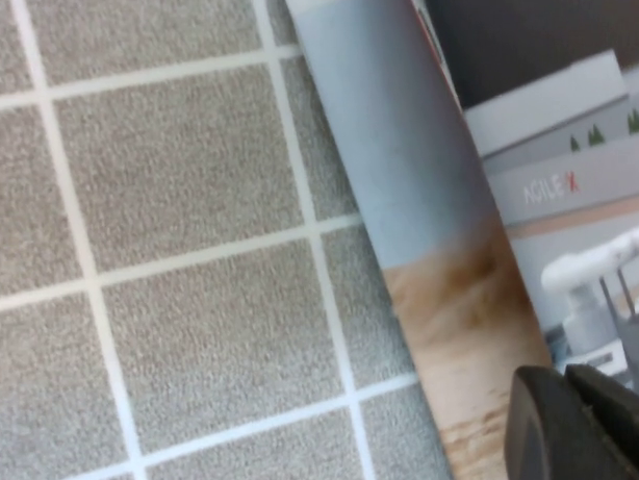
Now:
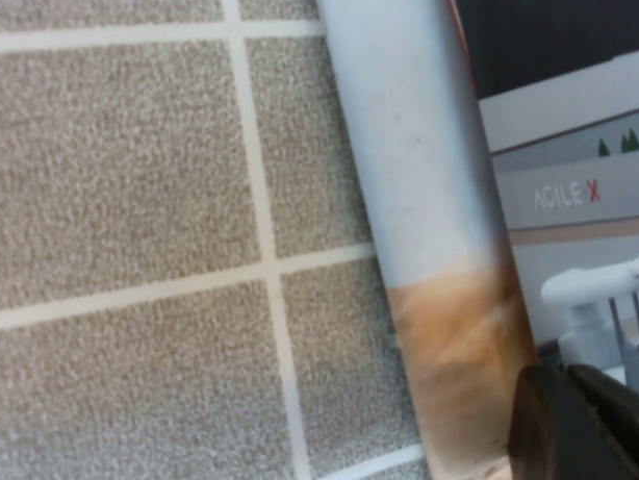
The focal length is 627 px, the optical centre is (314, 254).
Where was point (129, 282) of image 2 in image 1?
[210, 243]
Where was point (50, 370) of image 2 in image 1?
[161, 307]
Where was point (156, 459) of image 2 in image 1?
[238, 372]
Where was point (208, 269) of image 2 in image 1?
[265, 231]
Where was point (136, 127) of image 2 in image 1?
[207, 133]
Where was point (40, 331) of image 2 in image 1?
[153, 280]
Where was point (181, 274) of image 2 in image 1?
[246, 236]
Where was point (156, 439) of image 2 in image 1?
[238, 357]
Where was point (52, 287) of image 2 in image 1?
[159, 250]
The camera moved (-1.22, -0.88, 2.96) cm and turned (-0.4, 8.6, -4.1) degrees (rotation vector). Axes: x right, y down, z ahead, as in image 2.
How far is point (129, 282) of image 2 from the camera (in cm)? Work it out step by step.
Same point in image 1: (210, 243)
Lens distortion: small
With the camera's turn undone = (210, 243) rotated by (0.4, -8.6, 4.1) degrees = (111, 227)
Parallax in y = 227 - 282 = -55 px
Pixels from centre = 227 - 254 = -27 px
Depth = (focal length * move down - pixels from centre * move ahead) / parallax = (627 * (-0.88) - (-27) * 2.96) / (-55) = (-551.76 - (-79.92)) / (-55) = -471.84 / (-55) = 8.6 cm
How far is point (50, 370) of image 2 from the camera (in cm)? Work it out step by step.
Same point in image 1: (161, 307)
Lens distortion: small
With the camera's turn undone = (161, 307) rotated by (0.4, -8.6, 4.1) degrees = (53, 290)
Parallax in y = 290 - 370 = -80 px
Pixels from centre = 290 - 254 = 36 px
Depth = (focal length * move down - pixels from centre * move ahead) / parallax = (627 * (-0.88) - 36 * 2.96) / (-80) = (-551.76 - 106.56) / (-80) = -658.32 / (-80) = 8.2 cm
